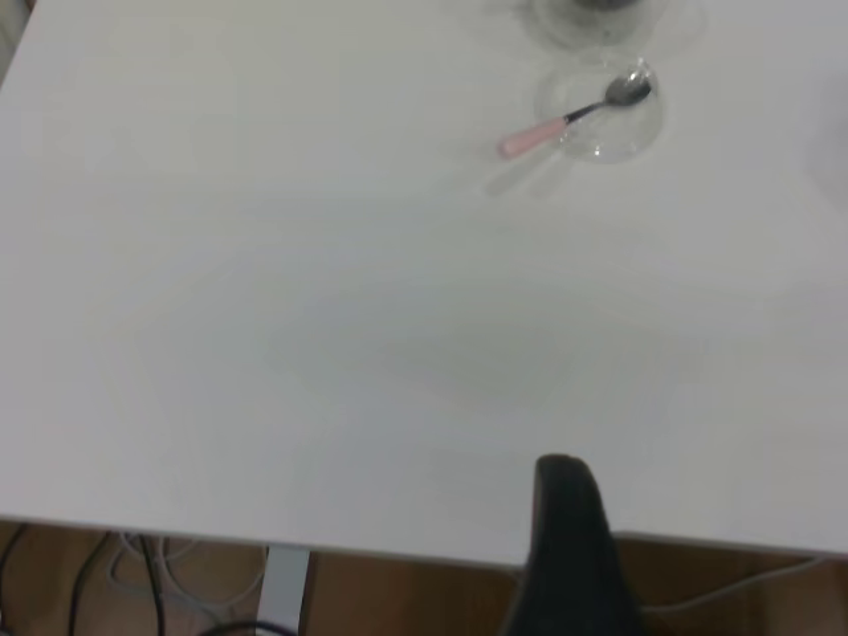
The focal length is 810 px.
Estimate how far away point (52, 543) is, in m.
1.523
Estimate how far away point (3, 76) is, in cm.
63.6
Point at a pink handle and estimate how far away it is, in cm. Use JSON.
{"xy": [517, 145], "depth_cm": 56.8}
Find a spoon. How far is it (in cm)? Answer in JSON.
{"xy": [628, 89], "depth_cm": 58.6}
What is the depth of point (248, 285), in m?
0.526
